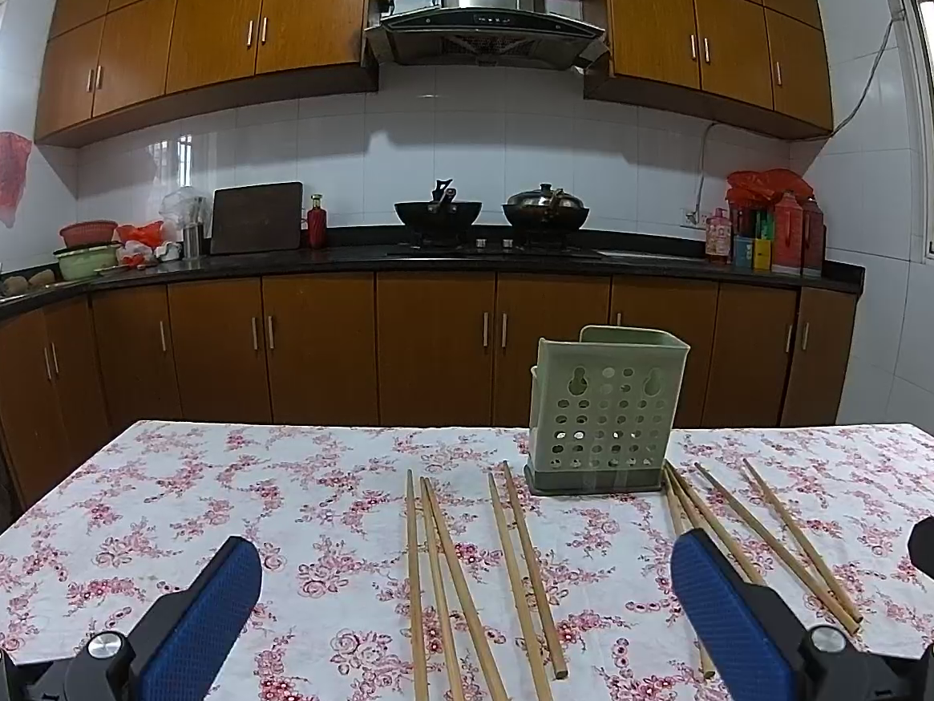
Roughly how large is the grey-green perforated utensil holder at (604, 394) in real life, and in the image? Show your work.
Real size ~ 15.5 cm
Edges: (602, 492), (612, 327)
Apparent size = sqrt((612 - 602)**2 + (492 - 327)**2) = 165 px
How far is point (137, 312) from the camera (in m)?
1.480
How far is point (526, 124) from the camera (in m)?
1.871
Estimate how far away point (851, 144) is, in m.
1.438
